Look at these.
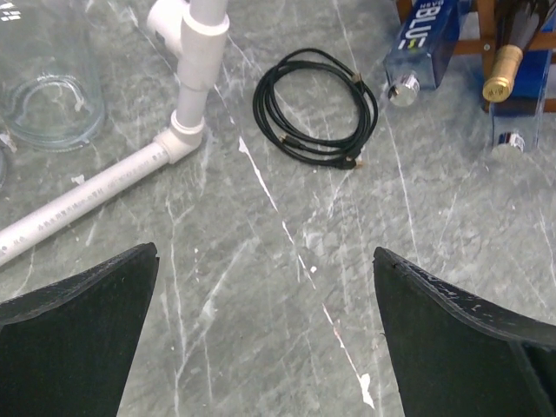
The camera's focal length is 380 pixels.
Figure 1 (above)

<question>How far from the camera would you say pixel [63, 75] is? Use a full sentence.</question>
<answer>Pixel [63, 75] sits 0.307 meters from the camera.</answer>
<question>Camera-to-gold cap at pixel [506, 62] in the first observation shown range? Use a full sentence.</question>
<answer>Seen from the camera, the gold cap at pixel [506, 62] in the first observation shown lies at a depth of 0.412 meters.</answer>
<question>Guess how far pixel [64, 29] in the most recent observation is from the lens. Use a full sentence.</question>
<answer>Relative to the camera, pixel [64, 29] in the most recent observation sits at a depth of 0.279 meters.</answer>
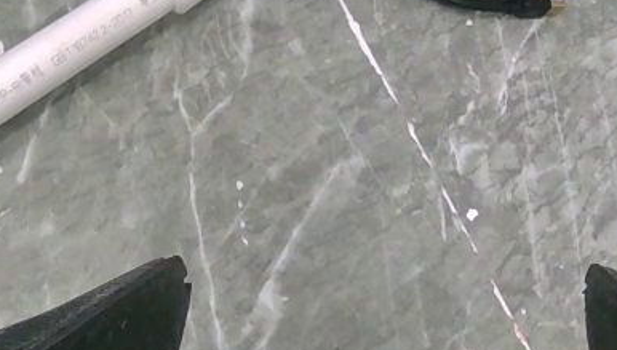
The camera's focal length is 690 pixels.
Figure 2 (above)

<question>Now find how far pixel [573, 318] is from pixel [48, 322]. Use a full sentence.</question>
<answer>Between pixel [48, 322] and pixel [573, 318], the distance is 0.326 meters.</answer>
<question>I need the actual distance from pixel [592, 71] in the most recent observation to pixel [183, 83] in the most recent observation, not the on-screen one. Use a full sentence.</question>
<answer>The real-world distance between pixel [592, 71] in the most recent observation and pixel [183, 83] in the most recent observation is approximately 0.250 meters.</answer>
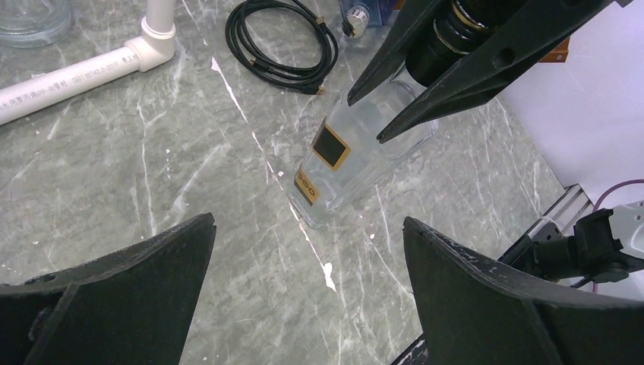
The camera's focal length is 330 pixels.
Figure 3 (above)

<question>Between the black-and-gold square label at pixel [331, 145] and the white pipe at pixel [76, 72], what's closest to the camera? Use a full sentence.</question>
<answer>Checking the black-and-gold square label at pixel [331, 145] against the white pipe at pixel [76, 72], the one with less depth is the black-and-gold square label.</answer>
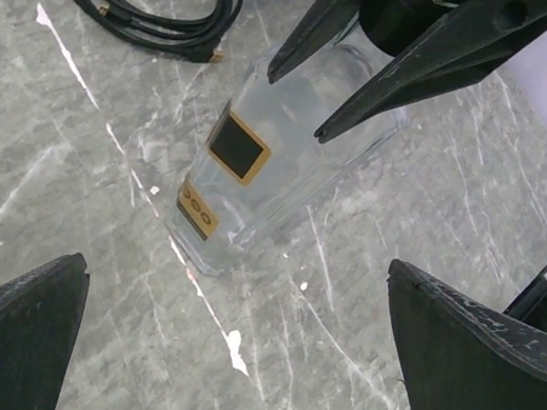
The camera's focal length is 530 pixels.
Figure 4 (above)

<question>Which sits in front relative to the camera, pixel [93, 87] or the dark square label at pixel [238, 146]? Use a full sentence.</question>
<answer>Checking pixel [93, 87] against the dark square label at pixel [238, 146], the one with less depth is the dark square label at pixel [238, 146].</answer>
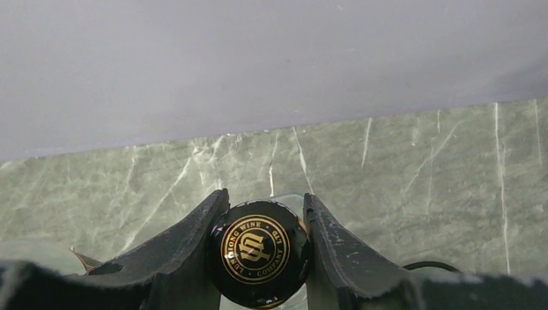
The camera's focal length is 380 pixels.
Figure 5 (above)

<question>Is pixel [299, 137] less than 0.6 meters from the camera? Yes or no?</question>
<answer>yes</answer>
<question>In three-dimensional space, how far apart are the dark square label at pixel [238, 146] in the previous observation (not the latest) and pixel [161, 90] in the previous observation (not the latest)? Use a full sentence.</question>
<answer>The straight-line distance between the dark square label at pixel [238, 146] in the previous observation (not the latest) and pixel [161, 90] in the previous observation (not the latest) is 0.194 meters.</answer>
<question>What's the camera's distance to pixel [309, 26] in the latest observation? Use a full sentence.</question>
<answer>Pixel [309, 26] in the latest observation appears at a camera distance of 0.335 meters.</answer>
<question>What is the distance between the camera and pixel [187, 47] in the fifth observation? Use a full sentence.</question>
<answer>Pixel [187, 47] in the fifth observation appears at a camera distance of 0.347 meters.</answer>
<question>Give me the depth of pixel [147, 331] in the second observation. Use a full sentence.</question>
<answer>Pixel [147, 331] in the second observation has a depth from the camera of 0.133 meters.</answer>
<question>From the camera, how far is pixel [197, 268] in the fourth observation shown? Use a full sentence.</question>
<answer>The depth of pixel [197, 268] in the fourth observation shown is 0.387 meters.</answer>
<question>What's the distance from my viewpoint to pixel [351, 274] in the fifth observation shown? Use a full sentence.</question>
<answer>Pixel [351, 274] in the fifth observation shown appears at a camera distance of 0.072 meters.</answer>
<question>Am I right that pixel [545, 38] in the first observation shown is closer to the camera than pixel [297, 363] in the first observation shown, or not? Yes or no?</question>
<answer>no</answer>
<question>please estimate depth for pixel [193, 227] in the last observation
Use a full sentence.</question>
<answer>The depth of pixel [193, 227] in the last observation is 0.104 meters.</answer>
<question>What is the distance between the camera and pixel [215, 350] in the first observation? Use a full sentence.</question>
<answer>Looking through the camera, pixel [215, 350] in the first observation is about 0.354 meters away.</answer>
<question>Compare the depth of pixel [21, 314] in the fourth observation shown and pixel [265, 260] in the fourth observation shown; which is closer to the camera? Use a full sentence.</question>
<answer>For pixel [21, 314] in the fourth observation shown versus pixel [265, 260] in the fourth observation shown, closer to the camera is pixel [21, 314] in the fourth observation shown.</answer>
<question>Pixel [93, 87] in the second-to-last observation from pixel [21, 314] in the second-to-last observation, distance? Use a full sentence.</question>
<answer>Pixel [93, 87] in the second-to-last observation and pixel [21, 314] in the second-to-last observation are 0.329 meters apart.</answer>
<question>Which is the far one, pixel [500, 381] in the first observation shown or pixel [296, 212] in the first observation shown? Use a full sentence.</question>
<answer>Between pixel [500, 381] in the first observation shown and pixel [296, 212] in the first observation shown, the one lying at greater depth is pixel [296, 212] in the first observation shown.</answer>
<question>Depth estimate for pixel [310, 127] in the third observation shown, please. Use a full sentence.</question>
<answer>Pixel [310, 127] in the third observation shown appears at a camera distance of 0.448 meters.</answer>
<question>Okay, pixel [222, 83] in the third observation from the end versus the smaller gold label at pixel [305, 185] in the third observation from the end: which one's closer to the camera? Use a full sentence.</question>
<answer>The nearer to the camera, of pixel [222, 83] in the third observation from the end and the smaller gold label at pixel [305, 185] in the third observation from the end, is the smaller gold label at pixel [305, 185] in the third observation from the end.</answer>
